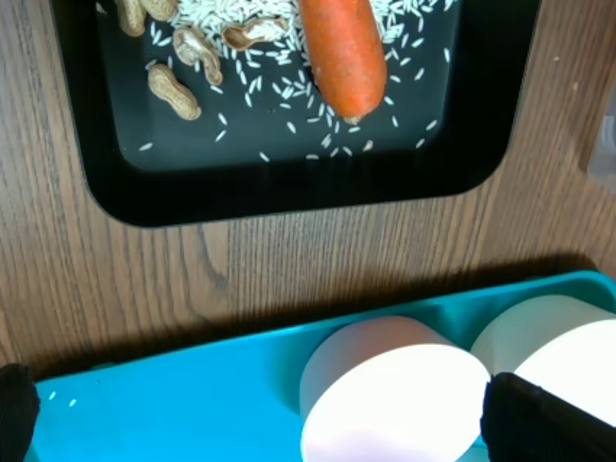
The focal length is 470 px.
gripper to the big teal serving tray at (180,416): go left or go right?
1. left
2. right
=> 1.
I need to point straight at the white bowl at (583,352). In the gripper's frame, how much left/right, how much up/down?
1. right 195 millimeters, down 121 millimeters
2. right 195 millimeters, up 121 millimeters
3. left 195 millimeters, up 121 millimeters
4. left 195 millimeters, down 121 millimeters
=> 1.
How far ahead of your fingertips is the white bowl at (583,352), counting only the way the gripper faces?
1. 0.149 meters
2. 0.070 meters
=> 1.
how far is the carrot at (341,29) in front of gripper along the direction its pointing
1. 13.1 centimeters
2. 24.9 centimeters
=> 1.
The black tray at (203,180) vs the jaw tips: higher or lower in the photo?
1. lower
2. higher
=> 2.
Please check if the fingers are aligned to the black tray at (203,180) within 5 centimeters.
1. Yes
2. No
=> 1.
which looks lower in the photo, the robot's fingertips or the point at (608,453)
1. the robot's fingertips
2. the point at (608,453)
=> 2.
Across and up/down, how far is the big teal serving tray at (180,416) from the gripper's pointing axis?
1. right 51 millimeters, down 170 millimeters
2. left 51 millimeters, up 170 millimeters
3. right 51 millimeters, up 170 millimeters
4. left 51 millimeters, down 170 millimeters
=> 4.
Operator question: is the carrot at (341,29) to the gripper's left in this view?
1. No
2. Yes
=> 1.
